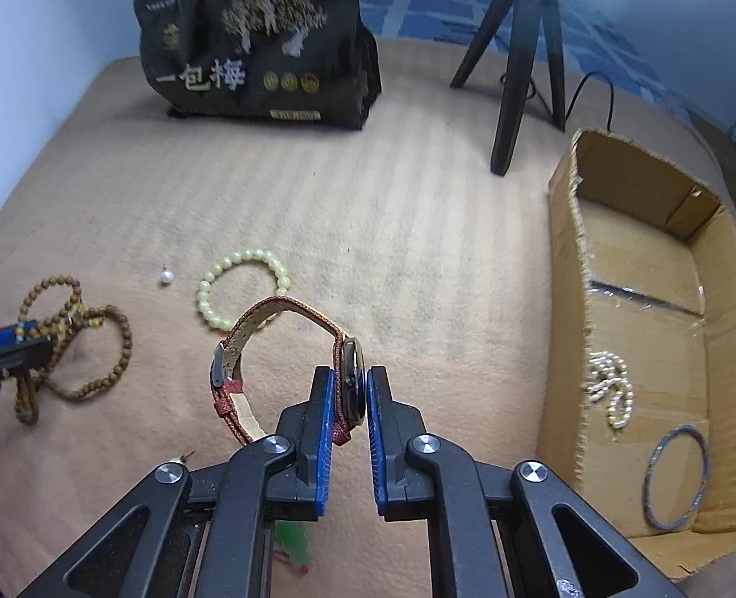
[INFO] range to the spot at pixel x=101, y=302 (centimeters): 20.7
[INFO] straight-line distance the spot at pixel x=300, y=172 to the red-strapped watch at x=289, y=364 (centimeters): 14.8
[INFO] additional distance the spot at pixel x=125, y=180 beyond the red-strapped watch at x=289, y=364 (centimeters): 7.4
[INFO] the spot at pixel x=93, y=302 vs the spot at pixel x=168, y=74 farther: spot at pixel x=168, y=74
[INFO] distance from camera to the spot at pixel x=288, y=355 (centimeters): 19.2
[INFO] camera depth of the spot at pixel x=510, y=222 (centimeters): 23.0
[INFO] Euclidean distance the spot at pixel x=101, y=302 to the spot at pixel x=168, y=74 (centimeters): 23.3
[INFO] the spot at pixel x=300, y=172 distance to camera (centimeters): 25.2
